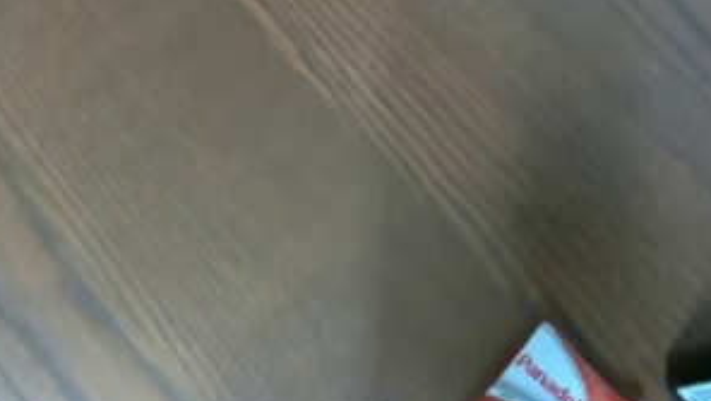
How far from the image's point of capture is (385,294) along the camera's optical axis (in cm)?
47.0

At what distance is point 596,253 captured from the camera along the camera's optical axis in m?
0.501

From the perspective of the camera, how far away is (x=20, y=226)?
0.443 m

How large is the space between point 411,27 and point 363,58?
0.135ft

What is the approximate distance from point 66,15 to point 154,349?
9.08 inches

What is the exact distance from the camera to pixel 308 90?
19.88 inches

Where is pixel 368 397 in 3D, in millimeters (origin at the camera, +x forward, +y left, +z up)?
(448, -5, -111)

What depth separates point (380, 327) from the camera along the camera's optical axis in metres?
0.463

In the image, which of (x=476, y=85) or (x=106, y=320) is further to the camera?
(x=476, y=85)

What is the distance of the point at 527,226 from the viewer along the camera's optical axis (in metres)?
0.499

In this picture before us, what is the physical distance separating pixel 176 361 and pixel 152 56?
0.648ft

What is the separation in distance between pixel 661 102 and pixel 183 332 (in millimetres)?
338

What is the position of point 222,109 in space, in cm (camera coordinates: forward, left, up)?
(49.0, 8.6, 5.8)

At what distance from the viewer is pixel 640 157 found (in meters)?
0.528

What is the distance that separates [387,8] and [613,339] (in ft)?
0.815

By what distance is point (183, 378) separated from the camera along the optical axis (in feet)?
1.420

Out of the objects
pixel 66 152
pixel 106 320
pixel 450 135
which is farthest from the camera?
pixel 450 135

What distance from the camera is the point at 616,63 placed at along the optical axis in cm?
54.8

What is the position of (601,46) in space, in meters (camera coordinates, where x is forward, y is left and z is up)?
(0.551, -0.157, 0.101)

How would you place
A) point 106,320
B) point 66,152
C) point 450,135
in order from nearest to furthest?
point 106,320 → point 66,152 → point 450,135

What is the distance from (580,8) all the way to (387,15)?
130mm

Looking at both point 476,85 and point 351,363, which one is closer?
point 351,363

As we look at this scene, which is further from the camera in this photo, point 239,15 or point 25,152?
point 239,15
